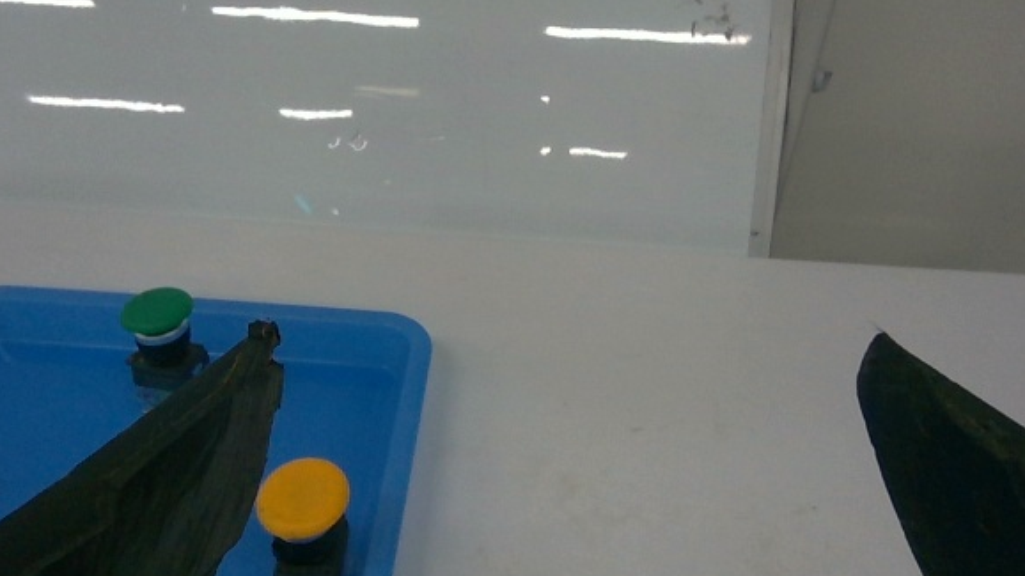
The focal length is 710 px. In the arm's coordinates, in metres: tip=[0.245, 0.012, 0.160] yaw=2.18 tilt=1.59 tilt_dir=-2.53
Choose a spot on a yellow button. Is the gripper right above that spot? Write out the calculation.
Yellow button: pixel (304, 518)
Where the gripper would land: below the picture
Gap right in the picture ≈ -0.084 m
Gap up in the picture ≈ 0.110 m
Picture right, in the arm's axes = (cos(yaw), sin(yaw)) = (cos(2.18), sin(2.18)) = (-0.572, 0.820)
Picture up, in the arm's axes = (-sin(yaw), cos(yaw)) = (-0.820, -0.572)
Move = gap right × picture right + gap up × picture up = -0.084 × (-0.572, 0.820) + 0.110 × (-0.820, -0.572) = (-0.042, -0.132) m
Target = tip + move = (0.245, 0.012) + (-0.042, -0.132) = (0.203, -0.120) m
Length of the move = √((-0.042)² + (-0.132)²) = 0.139 m
Lined up (within 0.02 m)? 0.139 ≥ 0.02, so no
